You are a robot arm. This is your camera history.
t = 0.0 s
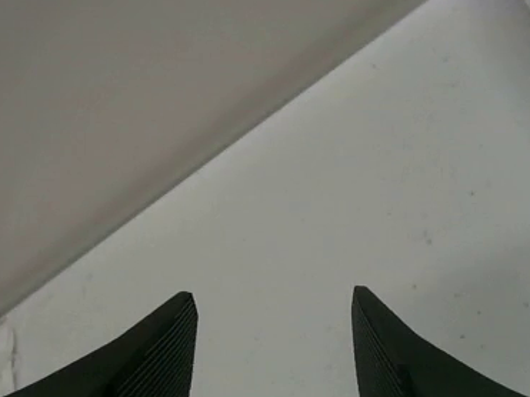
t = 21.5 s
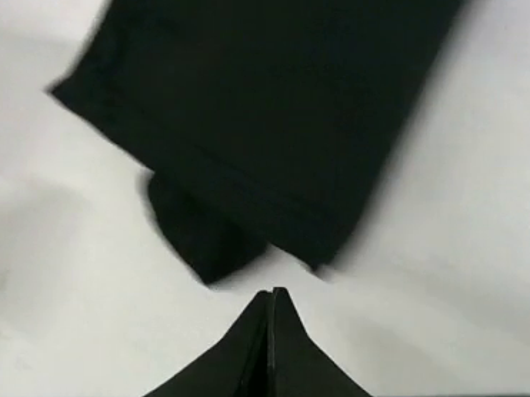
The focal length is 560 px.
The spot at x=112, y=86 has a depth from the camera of 34.5 cm.
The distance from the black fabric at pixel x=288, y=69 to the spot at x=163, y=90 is 8.5 cm.
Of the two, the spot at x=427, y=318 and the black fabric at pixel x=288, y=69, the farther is the black fabric at pixel x=288, y=69.
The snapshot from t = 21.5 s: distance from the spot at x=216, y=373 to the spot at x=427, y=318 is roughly 15.5 cm
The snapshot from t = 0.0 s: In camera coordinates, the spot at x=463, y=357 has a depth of 35.0 cm.
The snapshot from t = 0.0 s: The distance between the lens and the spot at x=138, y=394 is 9.4 cm.
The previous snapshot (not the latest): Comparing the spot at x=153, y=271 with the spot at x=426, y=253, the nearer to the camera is the spot at x=426, y=253.
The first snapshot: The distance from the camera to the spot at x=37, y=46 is 56.2 cm.
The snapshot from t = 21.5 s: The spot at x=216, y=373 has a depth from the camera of 9.0 cm.
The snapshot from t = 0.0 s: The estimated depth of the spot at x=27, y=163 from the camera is 68.7 cm.
